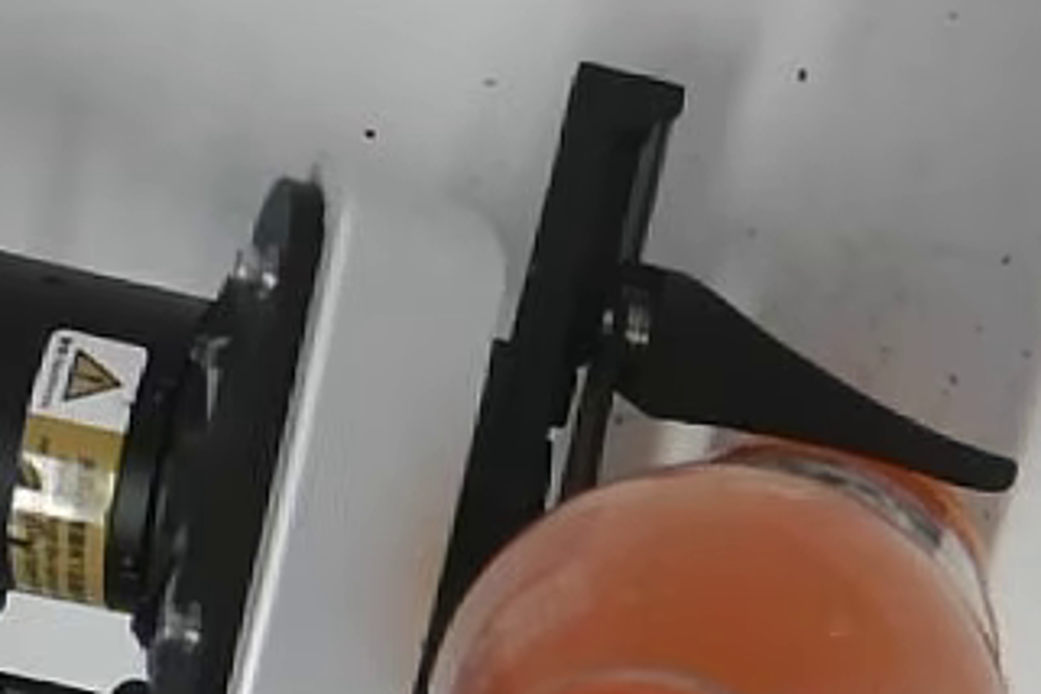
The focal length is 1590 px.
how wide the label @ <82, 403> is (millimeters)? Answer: 14 millimeters
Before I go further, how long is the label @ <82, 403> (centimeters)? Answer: 4.1 centimeters
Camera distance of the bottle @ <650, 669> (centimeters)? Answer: 12.4 centimeters
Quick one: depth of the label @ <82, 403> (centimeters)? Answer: 24.2 centimeters
